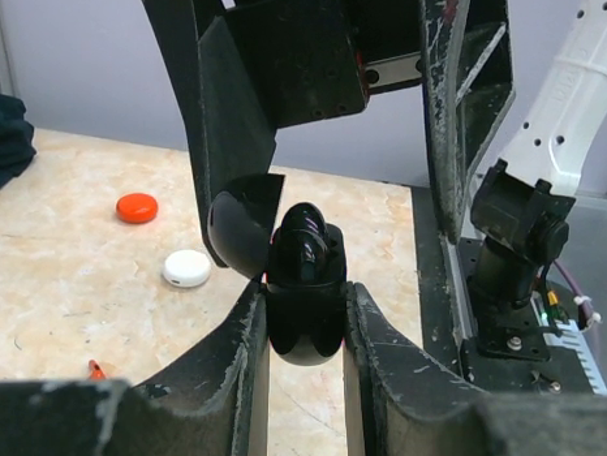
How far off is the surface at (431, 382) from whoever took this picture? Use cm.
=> 8.0 centimeters or so.
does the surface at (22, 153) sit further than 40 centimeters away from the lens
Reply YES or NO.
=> YES
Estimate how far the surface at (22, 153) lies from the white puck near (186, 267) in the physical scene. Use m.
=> approx 0.326 meters
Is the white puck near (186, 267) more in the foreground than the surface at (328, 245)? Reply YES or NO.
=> NO
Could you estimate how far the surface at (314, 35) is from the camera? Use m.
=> I'd say 0.177 meters.
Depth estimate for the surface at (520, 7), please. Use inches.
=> 27.1 inches.
